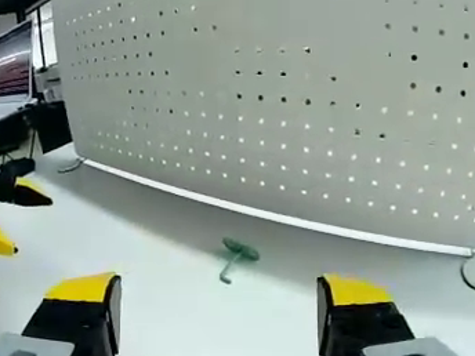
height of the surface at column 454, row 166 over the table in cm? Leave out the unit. 10.7
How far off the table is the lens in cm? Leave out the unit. 22.4
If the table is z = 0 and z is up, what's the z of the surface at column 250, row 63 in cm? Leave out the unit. 19.1
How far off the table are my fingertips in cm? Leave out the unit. 12.5
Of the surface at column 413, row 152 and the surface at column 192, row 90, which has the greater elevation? surface at column 192, row 90
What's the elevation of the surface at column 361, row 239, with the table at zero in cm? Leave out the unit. 0.0
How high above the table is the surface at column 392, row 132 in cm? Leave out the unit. 13.3
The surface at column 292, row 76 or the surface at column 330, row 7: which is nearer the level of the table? surface at column 292, row 76
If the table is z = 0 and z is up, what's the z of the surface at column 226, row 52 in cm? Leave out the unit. 20.2
